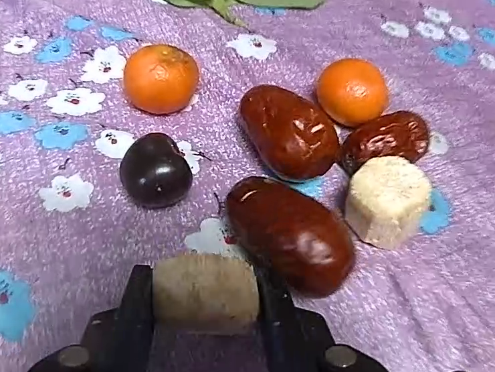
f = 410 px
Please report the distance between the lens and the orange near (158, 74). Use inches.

6.7 in.

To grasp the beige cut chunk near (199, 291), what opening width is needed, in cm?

2.8 cm.

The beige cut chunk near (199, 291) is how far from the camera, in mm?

102 mm.

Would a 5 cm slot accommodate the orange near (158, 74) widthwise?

Yes.

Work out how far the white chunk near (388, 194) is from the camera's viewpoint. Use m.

0.137 m.

